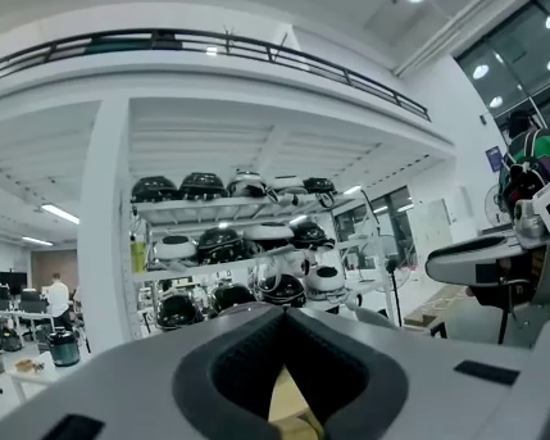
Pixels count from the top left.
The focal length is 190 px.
1. What's the distance to the spot at column 423, row 230 from the camera position, in m?
about 3.63 metres
2. Give the depth of the spot at column 401, row 244 relative to the camera. Give it in m.
about 4.42 metres
3. is the spot at column 449, row 277 closer than 0.3 metres to the camera
yes
4. Looking at this photo, is the spot at column 235, row 64 farther from the camera than the spot at column 425, row 286?
no
